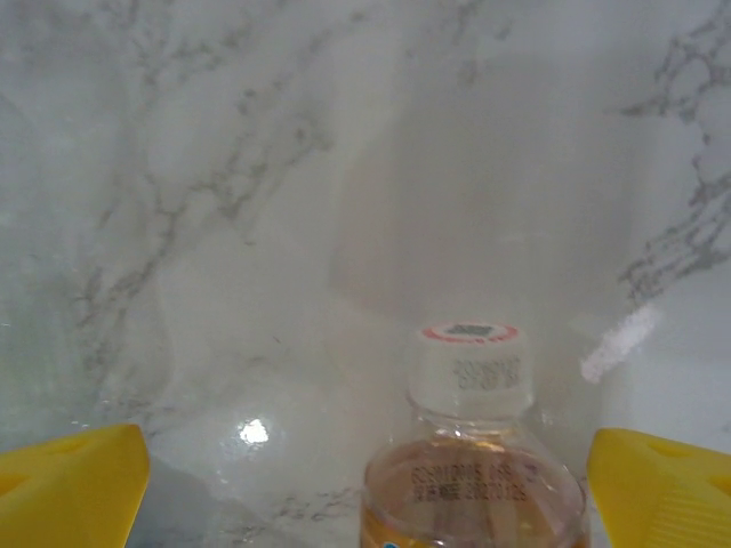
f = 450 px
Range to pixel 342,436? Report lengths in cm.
Pixel 342,436 is at a depth of 15.5 cm.

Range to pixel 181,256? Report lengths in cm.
Pixel 181,256 is at a depth of 15.9 cm.

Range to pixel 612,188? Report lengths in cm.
Pixel 612,188 is at a depth of 13.0 cm.

